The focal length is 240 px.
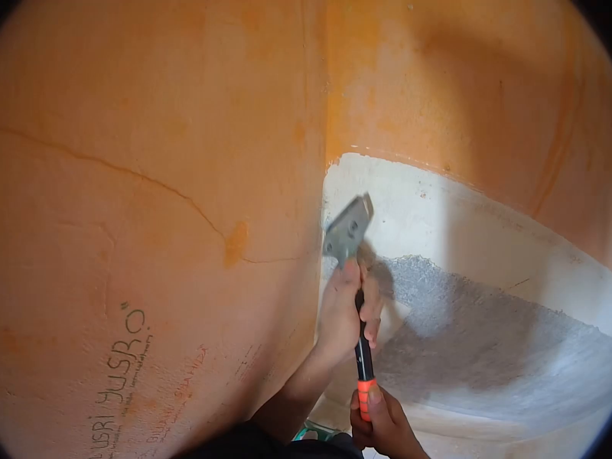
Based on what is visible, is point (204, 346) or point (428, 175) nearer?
point (204, 346)

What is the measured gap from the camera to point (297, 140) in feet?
0.608

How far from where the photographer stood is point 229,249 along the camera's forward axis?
0.502 feet

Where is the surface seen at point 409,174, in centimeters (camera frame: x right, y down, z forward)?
(10.5, -5.6, 21.8)

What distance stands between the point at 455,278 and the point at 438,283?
0.027m

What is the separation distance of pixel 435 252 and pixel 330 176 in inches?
6.27

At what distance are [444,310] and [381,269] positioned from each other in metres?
0.135

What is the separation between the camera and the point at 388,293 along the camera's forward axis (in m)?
0.350

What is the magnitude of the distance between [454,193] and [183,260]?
0.241m

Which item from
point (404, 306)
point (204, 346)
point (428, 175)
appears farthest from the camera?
point (404, 306)

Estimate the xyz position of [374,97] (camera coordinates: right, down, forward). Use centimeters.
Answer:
(6.3, -12.0, 18.3)

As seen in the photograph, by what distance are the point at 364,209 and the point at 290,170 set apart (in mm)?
98

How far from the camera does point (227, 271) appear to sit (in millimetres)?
157

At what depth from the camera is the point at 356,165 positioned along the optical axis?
24.2 cm

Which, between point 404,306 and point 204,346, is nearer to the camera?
point 204,346

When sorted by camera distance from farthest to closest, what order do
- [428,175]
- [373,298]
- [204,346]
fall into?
[373,298] > [428,175] > [204,346]

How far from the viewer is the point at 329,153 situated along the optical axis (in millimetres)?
245

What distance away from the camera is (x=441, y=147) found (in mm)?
182

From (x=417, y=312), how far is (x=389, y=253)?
14.3cm

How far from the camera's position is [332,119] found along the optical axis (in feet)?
0.709

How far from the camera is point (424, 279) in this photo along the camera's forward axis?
29.7cm

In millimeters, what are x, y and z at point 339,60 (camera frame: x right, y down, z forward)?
(32, -154, 172)
